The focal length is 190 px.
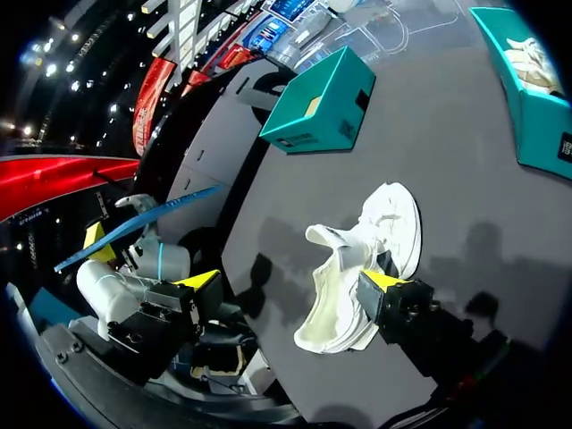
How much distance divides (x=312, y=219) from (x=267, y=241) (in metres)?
0.216

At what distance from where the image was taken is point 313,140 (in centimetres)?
50.9

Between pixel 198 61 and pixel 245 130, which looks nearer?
pixel 245 130

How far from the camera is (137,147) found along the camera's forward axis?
414.1 cm

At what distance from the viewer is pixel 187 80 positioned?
174.55 inches

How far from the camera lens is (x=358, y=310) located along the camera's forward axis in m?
0.199

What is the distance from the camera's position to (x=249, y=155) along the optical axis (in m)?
2.599

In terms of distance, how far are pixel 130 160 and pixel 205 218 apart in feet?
14.677

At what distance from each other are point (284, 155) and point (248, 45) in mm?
6978

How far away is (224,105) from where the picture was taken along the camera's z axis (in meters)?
2.247

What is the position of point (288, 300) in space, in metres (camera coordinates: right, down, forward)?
(-0.006, 0.241, 0.439)

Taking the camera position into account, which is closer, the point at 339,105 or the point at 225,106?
the point at 339,105

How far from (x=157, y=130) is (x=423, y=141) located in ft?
9.002

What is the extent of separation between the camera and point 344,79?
0.399 metres

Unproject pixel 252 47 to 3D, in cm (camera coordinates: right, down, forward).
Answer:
(-135.1, -562.6, 492.8)

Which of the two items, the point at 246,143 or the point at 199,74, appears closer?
the point at 246,143

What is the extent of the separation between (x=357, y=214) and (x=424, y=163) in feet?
0.563

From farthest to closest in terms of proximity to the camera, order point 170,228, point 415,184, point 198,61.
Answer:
point 198,61, point 170,228, point 415,184

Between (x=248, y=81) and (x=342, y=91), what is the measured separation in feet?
8.348

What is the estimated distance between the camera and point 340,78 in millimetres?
391

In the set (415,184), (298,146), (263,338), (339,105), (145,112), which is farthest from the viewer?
(145,112)

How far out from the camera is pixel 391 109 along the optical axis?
378mm

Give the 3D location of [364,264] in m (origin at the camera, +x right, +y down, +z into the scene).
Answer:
(0.089, 0.071, 0.210)
